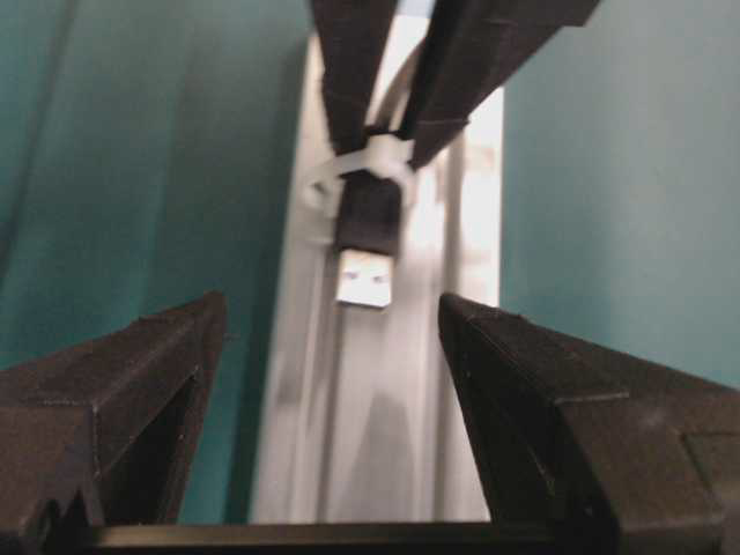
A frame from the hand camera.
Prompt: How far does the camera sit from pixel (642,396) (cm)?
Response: Approximately 8.6 cm.

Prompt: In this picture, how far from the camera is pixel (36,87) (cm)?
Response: Approximately 24.7 cm.

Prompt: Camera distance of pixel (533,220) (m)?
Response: Approximately 0.234 m.

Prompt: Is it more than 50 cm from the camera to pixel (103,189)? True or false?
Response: False.

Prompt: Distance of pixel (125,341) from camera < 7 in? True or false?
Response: True.

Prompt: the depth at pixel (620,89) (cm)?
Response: Approximately 25.1 cm.

